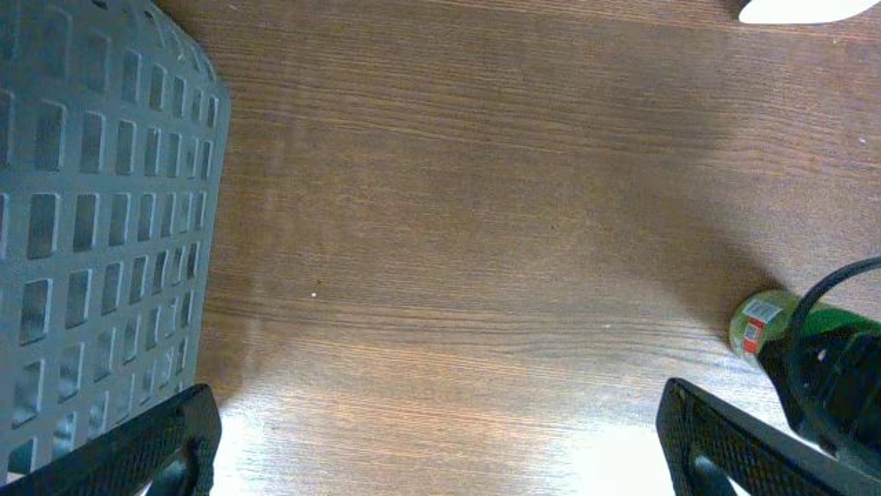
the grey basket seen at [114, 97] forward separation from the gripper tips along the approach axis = 153mm
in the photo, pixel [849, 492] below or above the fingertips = below
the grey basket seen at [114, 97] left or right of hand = left
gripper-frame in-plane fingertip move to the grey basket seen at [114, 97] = 158mm left, 44mm up
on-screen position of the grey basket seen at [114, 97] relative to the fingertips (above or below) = above
